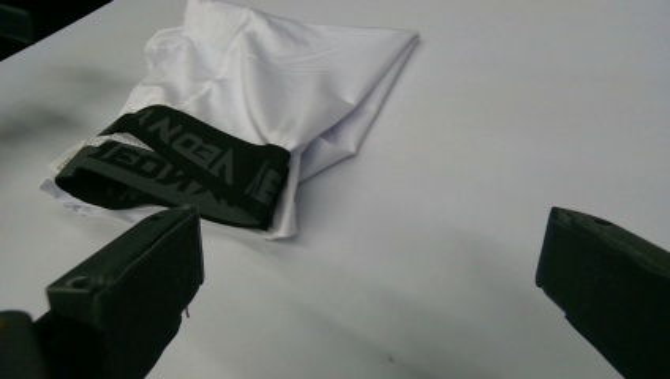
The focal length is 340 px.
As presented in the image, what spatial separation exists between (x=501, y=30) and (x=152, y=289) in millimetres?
287

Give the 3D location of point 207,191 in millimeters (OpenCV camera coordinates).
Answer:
(-70, 1, 189)

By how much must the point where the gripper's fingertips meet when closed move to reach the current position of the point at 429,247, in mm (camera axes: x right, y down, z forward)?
(33, 19, 42)

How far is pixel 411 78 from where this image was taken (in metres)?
0.24

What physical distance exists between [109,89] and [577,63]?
1.288 ft

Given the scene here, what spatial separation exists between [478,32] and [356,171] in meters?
0.16

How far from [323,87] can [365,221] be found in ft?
0.35

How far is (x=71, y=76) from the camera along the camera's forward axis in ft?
1.22

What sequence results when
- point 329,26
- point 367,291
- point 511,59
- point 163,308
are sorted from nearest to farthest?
point 163,308
point 367,291
point 511,59
point 329,26

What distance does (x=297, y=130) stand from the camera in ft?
0.64

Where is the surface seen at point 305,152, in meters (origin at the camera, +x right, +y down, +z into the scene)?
(-0.017, -0.021, 0.197)

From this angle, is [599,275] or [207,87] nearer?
[599,275]

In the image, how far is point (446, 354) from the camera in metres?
0.13

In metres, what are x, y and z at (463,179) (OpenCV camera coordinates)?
(0.066, -0.005, 0.175)

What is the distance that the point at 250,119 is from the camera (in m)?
0.21

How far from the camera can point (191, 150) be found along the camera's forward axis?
203mm

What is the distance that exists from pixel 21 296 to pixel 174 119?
0.421 feet

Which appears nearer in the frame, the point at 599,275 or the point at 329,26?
the point at 599,275

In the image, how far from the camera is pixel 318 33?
11.19 inches

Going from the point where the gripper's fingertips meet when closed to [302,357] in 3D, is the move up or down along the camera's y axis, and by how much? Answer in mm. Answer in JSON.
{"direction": "down", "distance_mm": 60}

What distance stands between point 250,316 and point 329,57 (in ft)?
0.63

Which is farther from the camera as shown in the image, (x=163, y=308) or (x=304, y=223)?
(x=304, y=223)

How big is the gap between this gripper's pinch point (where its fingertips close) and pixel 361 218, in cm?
6.1

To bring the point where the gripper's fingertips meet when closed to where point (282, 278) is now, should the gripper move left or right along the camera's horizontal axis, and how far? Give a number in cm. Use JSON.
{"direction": "left", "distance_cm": 3.3}

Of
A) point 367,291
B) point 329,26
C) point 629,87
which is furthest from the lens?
point 329,26

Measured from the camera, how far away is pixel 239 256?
0.573 ft

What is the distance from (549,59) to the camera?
227mm
